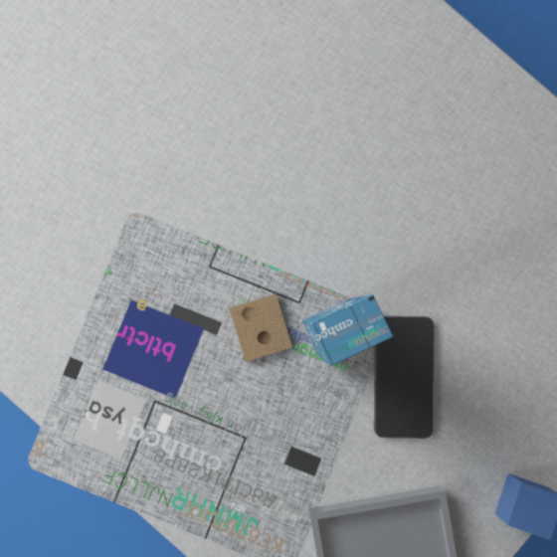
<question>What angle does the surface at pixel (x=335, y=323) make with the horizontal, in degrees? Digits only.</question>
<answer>0</answer>
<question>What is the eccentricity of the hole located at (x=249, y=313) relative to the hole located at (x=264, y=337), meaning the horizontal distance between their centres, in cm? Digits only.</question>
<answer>3</answer>
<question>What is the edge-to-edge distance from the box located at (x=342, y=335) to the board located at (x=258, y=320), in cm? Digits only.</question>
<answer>2</answer>
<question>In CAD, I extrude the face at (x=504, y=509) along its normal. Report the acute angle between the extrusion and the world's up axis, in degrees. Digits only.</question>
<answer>90</answer>
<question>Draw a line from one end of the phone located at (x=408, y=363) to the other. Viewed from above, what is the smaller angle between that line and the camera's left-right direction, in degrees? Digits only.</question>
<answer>89</answer>
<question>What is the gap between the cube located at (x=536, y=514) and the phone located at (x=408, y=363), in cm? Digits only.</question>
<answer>10</answer>
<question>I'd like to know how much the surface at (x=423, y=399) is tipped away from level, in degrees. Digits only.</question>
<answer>0</answer>
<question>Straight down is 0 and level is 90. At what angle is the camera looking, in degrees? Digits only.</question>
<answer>3</answer>
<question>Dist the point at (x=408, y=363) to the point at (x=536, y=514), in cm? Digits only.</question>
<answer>22</answer>
